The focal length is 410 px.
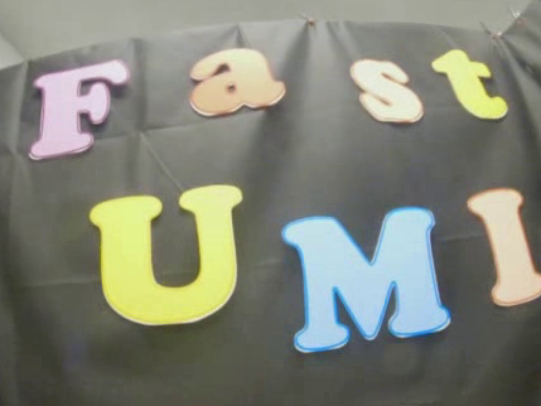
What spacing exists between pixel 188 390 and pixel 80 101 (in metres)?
0.913

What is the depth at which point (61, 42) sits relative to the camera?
230.0 centimetres

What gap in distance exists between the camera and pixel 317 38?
116.3 cm

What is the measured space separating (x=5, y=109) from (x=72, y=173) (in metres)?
0.394

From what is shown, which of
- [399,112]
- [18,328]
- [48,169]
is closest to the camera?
[18,328]

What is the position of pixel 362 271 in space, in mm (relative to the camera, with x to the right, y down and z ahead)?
(215, 167, 895)

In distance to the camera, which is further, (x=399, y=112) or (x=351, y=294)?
(x=399, y=112)

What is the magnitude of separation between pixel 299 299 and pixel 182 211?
1.139 feet

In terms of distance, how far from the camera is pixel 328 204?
0.944m

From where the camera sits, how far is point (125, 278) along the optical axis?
2.718 ft

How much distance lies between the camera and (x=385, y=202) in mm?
964

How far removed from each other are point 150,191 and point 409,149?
0.676 m

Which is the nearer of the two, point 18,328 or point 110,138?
point 18,328

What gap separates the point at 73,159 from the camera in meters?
0.942

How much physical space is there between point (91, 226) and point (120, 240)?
87mm

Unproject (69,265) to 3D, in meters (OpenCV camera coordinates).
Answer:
(-0.456, 0.158, 0.829)

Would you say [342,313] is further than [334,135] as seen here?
No

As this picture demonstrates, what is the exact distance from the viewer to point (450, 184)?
39.57 inches

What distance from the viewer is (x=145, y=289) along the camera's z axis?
0.825 meters

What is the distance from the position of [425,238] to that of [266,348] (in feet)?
1.581

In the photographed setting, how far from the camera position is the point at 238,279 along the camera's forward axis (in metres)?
0.856

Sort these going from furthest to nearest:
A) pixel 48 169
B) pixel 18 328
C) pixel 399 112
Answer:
pixel 399 112
pixel 48 169
pixel 18 328

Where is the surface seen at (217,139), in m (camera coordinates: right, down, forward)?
(-0.125, -0.180, 0.989)
